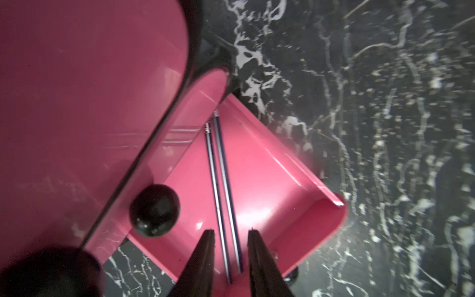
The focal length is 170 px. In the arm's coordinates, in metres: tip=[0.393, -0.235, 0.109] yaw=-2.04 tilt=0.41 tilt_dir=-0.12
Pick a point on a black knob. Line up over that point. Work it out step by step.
Black knob: at (154, 213)
Where the gripper would land: (244, 187)
Gap right in the image ≈ -0.047 m
Gap up in the image ≈ 0.012 m (measured parallel to the ground, though from here the point appears below the landing spot)
Image right, in the arm's axes = (cos(yaw), sin(yaw)) = (cos(-2.04), sin(-2.04)) = (-0.452, -0.892)
Image up, in the arm's axes = (-sin(yaw), cos(yaw)) = (0.892, -0.452)
Move = gap right × image right + gap up × image up = -0.047 × (-0.452, -0.892) + 0.012 × (0.892, -0.452) = (0.032, 0.037) m
Goal = tip + move = (0.393, -0.235) + (0.032, 0.037) = (0.425, -0.198) m
Length of the move = √(0.032² + 0.037²) = 0.049 m
Already lined up (within 0.02 m)? 0.049 ≥ 0.02, so no
